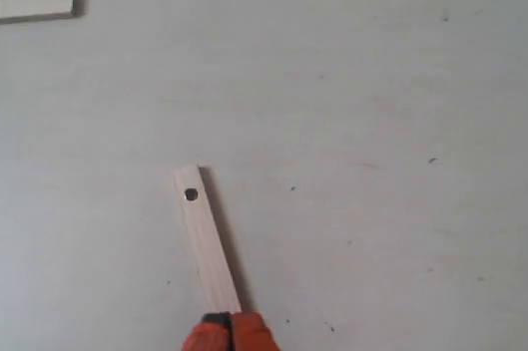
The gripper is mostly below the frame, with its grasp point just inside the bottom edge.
Along the approach axis only, how far from the fingertips to the stick at pixel (x=214, y=273), in centimetres? Answer in JSON.
Answer: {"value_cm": 14.9}
How far sideways must you move the gripper to be aligned with the stick at pixel (x=214, y=273), in centimetres? Answer in JSON. Count right as positive.
Answer: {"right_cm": -0.9}
